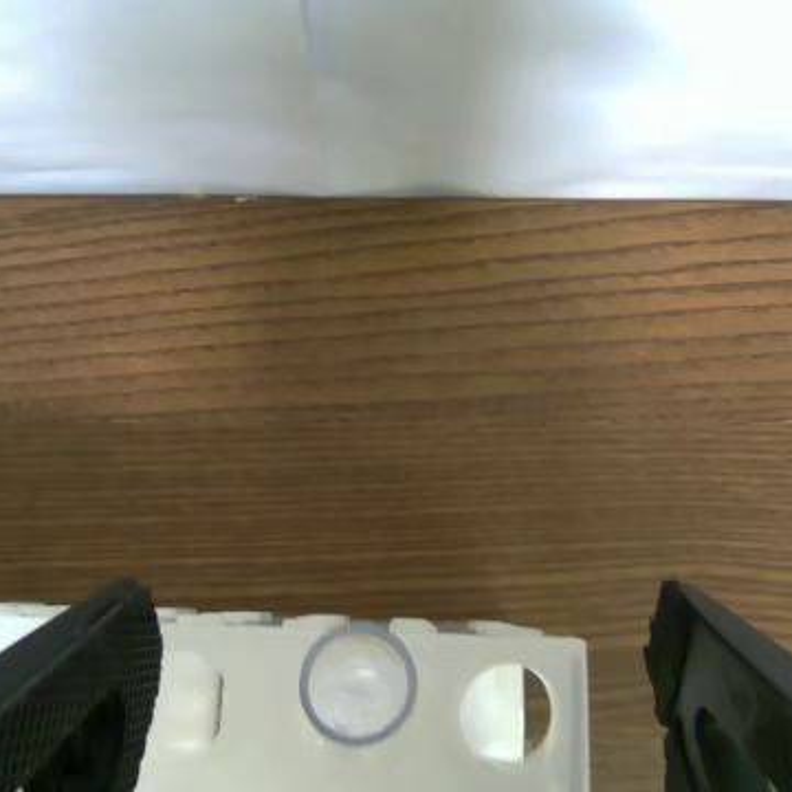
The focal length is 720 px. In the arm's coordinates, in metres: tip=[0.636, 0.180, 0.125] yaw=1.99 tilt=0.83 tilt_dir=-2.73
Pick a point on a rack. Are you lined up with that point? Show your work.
Rack: pixel (427, 647)
Going straight down, the gripper lands at: (402, 632)
Gap right in the image ≈ 0.005 m
Gap up in the image ≈ -0.002 m
Image right, in the arm's axes = (cos(yaw), sin(yaw)) = (cos(1.99), sin(1.99)) = (-0.407, 0.913)
Image up, in the arm's axes = (-sin(yaw), cos(yaw)) = (-0.913, -0.407)
Move = gap right × image right + gap up × image up = 0.005 × (-0.407, 0.913) + (-0.002) × (-0.913, -0.407) = (0.000, 0.005) m
Target = tip + move = (0.636, 0.180) + (0.000, 0.005) = (0.636, 0.185) m
Distance to move = √(0.000² + 0.005²) = 0.005 m
Lined up (within 0.02 m)? 0.005 < 0.02, so yes
